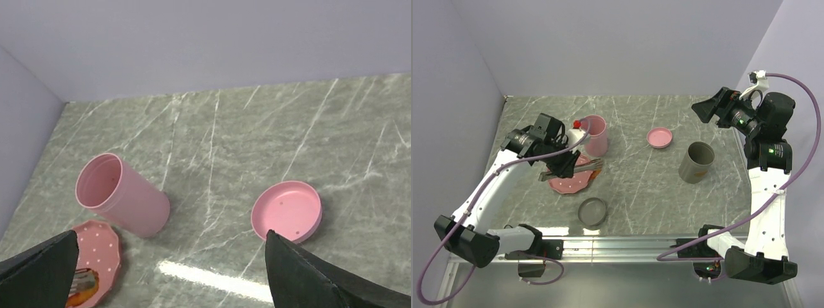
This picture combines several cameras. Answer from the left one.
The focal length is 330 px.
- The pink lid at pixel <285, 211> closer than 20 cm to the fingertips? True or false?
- False.
